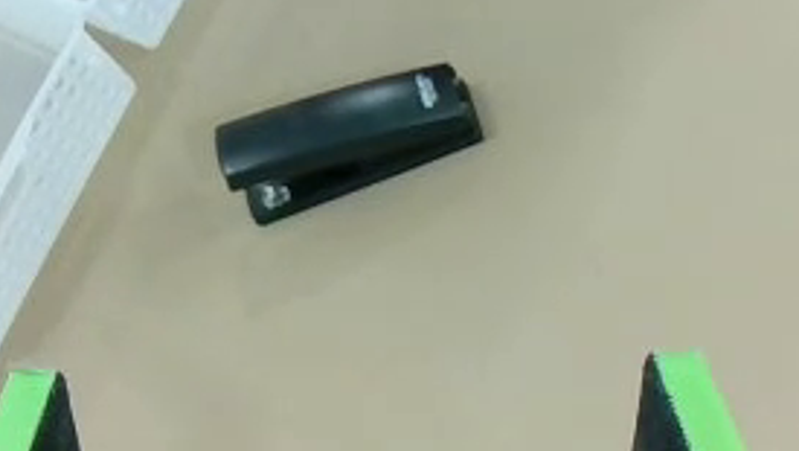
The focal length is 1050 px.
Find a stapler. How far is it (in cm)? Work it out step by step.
Location: (347, 138)
Edges: (226, 180), (472, 98)
Size in pixels = √((472 − 226)² + (180 − 98)²) = 259 px
Actual size ≈ 11.5 cm
Distance from the camera = focal length × actual size ÷ size in pixels = 1050 × 11.5 ÷ 259 = 46.6 cm
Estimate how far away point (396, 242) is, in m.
0.48
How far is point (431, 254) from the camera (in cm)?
47.5
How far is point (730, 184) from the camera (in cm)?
43.6
